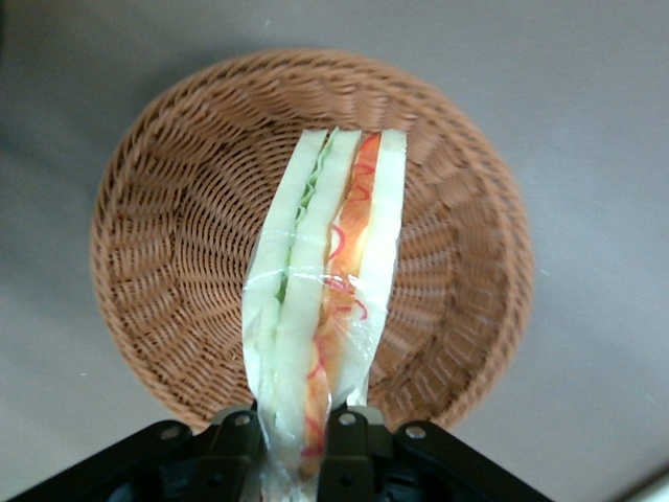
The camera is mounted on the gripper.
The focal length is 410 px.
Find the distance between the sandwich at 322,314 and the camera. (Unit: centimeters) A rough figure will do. The camera is 13 cm from the sandwich at 322,314.
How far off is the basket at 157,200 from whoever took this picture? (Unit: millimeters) Maybe 286 mm.
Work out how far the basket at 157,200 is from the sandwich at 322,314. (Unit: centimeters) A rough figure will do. Approximately 21 cm.
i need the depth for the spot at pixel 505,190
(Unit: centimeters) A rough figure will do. Estimated at 24 cm.
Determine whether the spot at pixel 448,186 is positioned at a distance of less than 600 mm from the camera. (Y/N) Y
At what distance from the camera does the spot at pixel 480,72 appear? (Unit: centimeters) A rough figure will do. The camera is 27 cm from the spot at pixel 480,72.
